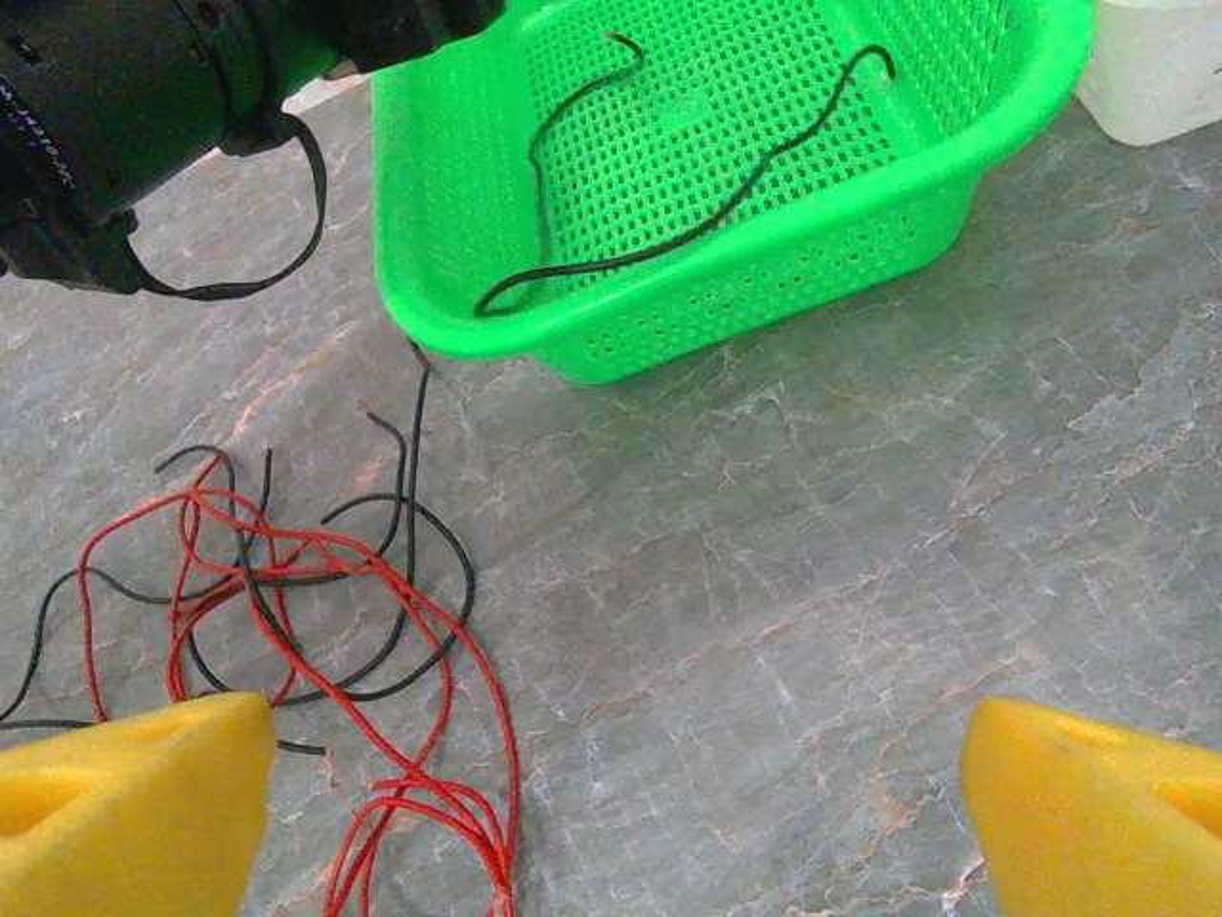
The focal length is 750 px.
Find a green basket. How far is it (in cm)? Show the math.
Location: (461, 287)
Endpoints: (373, 191), (974, 191)
Apparent size = 974 - 373 = 601 px
True size: about 24.0 cm
Distance from the camera = focal length * true size / apparent size = 750 * 24.0 / 601 = 30.0 cm
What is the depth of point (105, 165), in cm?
17.3
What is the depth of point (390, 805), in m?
0.285
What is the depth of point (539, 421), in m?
0.361
